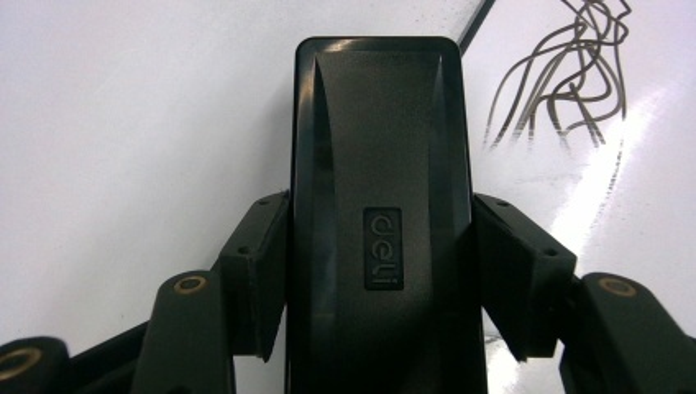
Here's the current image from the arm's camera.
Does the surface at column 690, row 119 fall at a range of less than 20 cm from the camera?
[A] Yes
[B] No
[A] Yes
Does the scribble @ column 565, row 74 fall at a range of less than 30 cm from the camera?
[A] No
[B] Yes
[B] Yes
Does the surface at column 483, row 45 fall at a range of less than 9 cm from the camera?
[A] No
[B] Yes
[A] No
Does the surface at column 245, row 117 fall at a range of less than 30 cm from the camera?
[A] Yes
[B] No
[A] Yes
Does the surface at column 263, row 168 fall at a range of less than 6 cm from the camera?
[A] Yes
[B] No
[B] No
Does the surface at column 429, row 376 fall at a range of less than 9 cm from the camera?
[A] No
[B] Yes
[B] Yes
